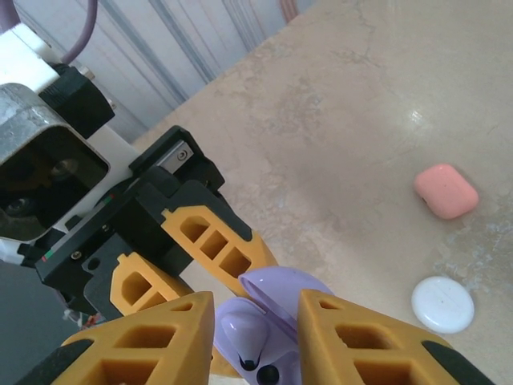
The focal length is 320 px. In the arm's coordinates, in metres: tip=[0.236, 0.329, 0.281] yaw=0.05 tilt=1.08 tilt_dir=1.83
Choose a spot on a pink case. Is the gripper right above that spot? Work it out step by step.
Pink case: at (446, 191)
Spot straight below the gripper: (274, 314)
Offset right in the image ≈ 0.117 m
Offset up in the image ≈ 0.156 m
Image right, in the arm's axes = (cos(yaw), sin(yaw)) = (cos(0.05), sin(0.05)) = (0.999, 0.050)
Image up, in the arm's axes = (-sin(yaw), cos(yaw)) = (-0.050, 0.999)
Move = offset right × image right + offset up × image up = 0.117 × (0.999, 0.050) + 0.156 × (-0.050, 0.999) = (0.109, 0.162) m
Goal = tip + move = (0.236, 0.329) + (0.109, 0.162) = (0.345, 0.491) m
Length of the move = √(0.109² + 0.162²) = 0.195 m
Lined up (within 0.02 m)? 0.195 ≥ 0.02, so no
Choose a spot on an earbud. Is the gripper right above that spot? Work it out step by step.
Earbud: at (247, 337)
Spot straight below the gripper: (274, 314)
Offset right in the image ≈ -0.009 m
Offset up in the image ≈ -0.007 m
Image right, in the arm's axes = (cos(yaw), sin(yaw)) = (cos(0.05), sin(0.05)) = (0.999, 0.050)
Image up, in the arm's axes = (-sin(yaw), cos(yaw)) = (-0.050, 0.999)
Move = offset right × image right + offset up × image up = -0.009 × (0.999, 0.050) + (-0.007) × (-0.050, 0.999) = (-0.009, -0.007) m
Goal = tip + move = (0.236, 0.329) + (-0.009, -0.007) = (0.227, 0.322) m
Length of the move = √((-0.009)² + (-0.007)²) = 0.011 m
Lined up (within 0.02 m)? 0.011 < 0.02, so yes
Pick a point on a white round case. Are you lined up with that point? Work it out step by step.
White round case: at (442, 305)
Spot straight below the gripper: (274, 314)
Offset right in the image ≈ 0.082 m
Offset up in the image ≈ 0.045 m
Image right, in the arm's axes = (cos(yaw), sin(yaw)) = (cos(0.05), sin(0.05)) = (0.999, 0.050)
Image up, in the arm's axes = (-sin(yaw), cos(yaw)) = (-0.050, 0.999)
Move = offset right × image right + offset up × image up = 0.082 × (0.999, 0.050) + 0.045 × (-0.050, 0.999) = (0.080, 0.049) m
Goal = tip + move = (0.236, 0.329) + (0.080, 0.049) = (0.316, 0.378) m
Length of the move = √(0.080² + 0.049²) = 0.094 m
Lined up (within 0.02 m)? 0.094 ≥ 0.02, so no
